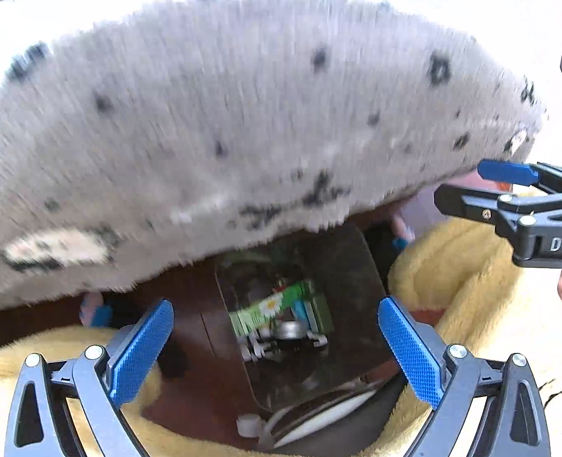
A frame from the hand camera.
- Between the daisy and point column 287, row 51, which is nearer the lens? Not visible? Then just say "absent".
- Point column 287, row 51.
